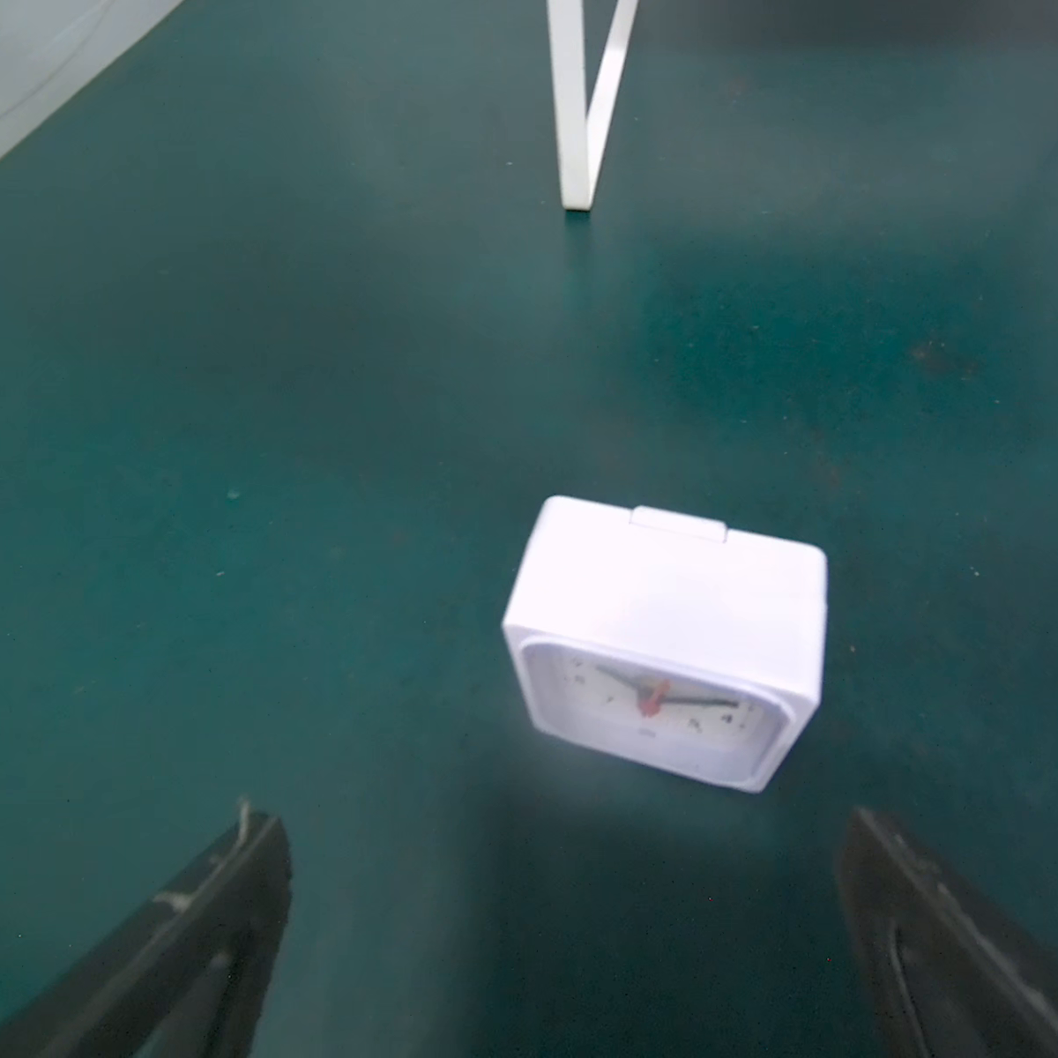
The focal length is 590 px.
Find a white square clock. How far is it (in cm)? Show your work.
Location: (665, 640)
Opposite edges: (509, 600), (821, 680)
Size in the image = sqrt((821 - 509)**2 + (680 - 600)**2) = 322 px
Physical size ~ 6.0 cm
Distance from the camera = focal length * physical size / size in the image = 590 * 6.0 / 322 = 11.0 cm
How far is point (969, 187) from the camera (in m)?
0.257
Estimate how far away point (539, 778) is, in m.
0.160
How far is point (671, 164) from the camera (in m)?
0.287
